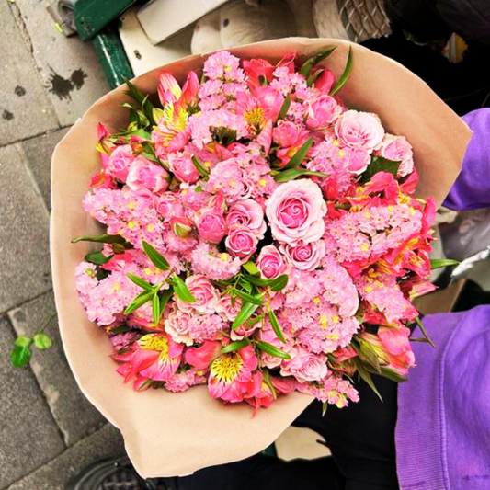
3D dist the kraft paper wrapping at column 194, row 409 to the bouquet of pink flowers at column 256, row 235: 21 centimetres
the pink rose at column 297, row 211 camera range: 67 centimetres
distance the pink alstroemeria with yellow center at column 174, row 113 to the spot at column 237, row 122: 7 centimetres
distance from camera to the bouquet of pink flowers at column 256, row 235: 68 centimetres
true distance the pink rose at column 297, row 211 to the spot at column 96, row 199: 19 centimetres
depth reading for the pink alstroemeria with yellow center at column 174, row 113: 72 centimetres
